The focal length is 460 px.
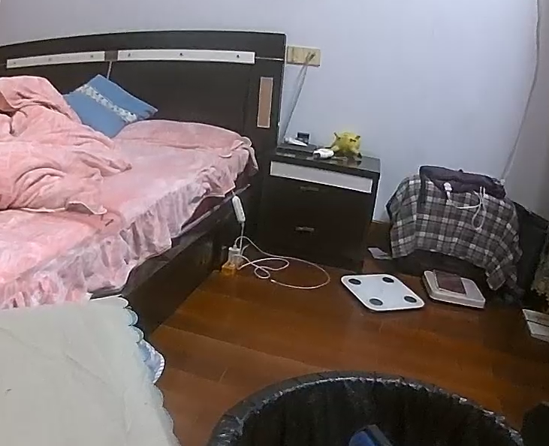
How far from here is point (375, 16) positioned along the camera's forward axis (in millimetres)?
2117

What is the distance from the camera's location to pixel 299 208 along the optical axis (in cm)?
206.0

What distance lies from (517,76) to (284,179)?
1340 millimetres

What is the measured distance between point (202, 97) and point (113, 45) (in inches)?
25.31

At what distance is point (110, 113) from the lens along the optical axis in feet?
7.250

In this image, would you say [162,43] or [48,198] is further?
[162,43]

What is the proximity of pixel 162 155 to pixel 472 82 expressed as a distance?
1538mm

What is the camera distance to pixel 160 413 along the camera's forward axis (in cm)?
41.6

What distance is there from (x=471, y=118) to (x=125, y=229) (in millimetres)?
1776

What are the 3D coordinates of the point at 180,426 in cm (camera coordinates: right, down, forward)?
(-22.0, 50.2, 104.1)

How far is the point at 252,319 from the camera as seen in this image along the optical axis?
1.574m

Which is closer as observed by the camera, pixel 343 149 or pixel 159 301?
pixel 159 301

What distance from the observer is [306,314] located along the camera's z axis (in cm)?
166.3

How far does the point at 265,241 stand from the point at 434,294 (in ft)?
2.643

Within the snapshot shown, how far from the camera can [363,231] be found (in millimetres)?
2015

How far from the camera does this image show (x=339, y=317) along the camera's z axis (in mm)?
1670

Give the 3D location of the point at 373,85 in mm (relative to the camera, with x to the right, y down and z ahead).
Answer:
(515, -689, 2207)

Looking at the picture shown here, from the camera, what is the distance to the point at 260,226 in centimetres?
212.3

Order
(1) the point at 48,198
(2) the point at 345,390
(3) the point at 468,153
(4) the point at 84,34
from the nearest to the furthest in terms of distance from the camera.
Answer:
(2) the point at 345,390, (1) the point at 48,198, (3) the point at 468,153, (4) the point at 84,34

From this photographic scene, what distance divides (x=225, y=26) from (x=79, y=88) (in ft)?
2.766

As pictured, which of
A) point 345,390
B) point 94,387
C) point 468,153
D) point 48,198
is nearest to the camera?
point 94,387

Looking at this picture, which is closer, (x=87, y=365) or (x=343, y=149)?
(x=87, y=365)

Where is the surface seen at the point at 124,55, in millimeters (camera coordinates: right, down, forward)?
(-788, -973, 2389)
